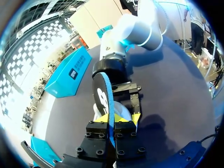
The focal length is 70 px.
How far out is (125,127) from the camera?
7.4 cm

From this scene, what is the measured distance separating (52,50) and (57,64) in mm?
1415

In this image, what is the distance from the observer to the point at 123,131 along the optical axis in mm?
73

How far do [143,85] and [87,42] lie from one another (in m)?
2.59

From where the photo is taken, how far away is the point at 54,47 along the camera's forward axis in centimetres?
424.3

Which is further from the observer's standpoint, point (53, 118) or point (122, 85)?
point (53, 118)

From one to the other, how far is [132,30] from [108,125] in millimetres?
231

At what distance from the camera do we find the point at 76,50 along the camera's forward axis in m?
0.53

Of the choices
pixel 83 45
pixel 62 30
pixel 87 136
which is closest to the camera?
pixel 87 136

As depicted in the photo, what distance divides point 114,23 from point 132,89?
201.6cm

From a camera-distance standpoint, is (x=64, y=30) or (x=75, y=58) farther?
(x=64, y=30)

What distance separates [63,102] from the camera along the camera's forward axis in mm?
411

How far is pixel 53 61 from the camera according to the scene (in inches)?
174.54

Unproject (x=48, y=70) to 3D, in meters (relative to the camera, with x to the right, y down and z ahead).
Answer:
(-4.862, -1.183, 4.132)

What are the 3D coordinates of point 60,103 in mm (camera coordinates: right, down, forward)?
(-368, 127, 427)

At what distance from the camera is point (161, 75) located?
0.22 meters

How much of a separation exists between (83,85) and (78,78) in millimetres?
66

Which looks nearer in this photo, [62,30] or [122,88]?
[122,88]

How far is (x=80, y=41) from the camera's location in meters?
3.29

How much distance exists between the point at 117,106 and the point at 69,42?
6.92 metres

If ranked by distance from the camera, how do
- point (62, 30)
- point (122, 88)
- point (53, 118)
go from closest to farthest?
point (122, 88), point (53, 118), point (62, 30)

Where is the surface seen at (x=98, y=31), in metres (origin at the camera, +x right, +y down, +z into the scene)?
(-0.251, -1.058, 1.141)

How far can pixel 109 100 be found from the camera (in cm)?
9.4
